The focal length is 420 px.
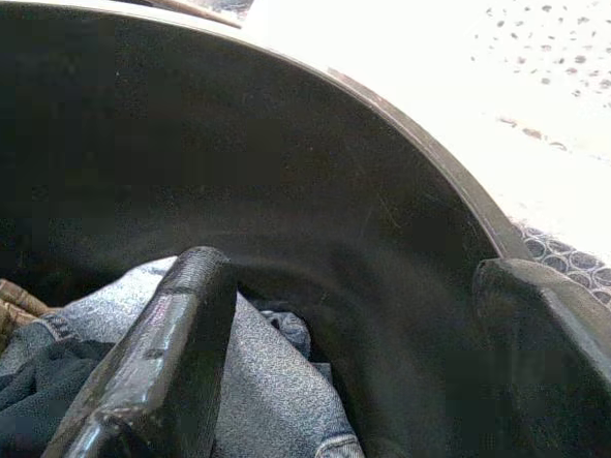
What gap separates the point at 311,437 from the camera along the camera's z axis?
0.705 feet

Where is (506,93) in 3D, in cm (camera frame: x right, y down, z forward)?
(8.6, -5.8, 17.7)

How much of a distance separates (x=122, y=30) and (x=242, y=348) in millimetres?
171

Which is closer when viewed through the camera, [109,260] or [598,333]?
[598,333]

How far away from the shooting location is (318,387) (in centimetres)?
23.0

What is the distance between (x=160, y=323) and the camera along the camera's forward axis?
0.067m

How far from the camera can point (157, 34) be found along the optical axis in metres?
0.193

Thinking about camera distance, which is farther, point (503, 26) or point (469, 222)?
point (503, 26)

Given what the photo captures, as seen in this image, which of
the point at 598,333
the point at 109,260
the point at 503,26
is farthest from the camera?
the point at 109,260

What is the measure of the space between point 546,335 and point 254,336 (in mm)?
192

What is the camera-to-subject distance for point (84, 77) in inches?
7.95

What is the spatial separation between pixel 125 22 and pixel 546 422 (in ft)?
0.694

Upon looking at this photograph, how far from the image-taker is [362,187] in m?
0.189

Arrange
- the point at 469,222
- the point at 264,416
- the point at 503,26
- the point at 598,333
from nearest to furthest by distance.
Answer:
the point at 598,333 → the point at 469,222 → the point at 503,26 → the point at 264,416

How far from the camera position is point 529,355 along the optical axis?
75 millimetres

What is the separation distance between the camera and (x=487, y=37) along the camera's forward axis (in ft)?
0.565

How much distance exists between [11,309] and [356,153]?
0.732ft

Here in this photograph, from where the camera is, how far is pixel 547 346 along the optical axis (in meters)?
0.070

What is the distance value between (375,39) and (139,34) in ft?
0.353

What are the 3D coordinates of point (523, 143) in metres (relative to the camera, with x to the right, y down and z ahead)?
(0.095, -0.037, 0.179)

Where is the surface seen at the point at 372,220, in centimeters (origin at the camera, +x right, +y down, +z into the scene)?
(3.1, -0.4, 19.4)

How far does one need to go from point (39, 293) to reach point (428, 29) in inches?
11.19

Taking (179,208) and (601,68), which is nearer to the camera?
(601,68)
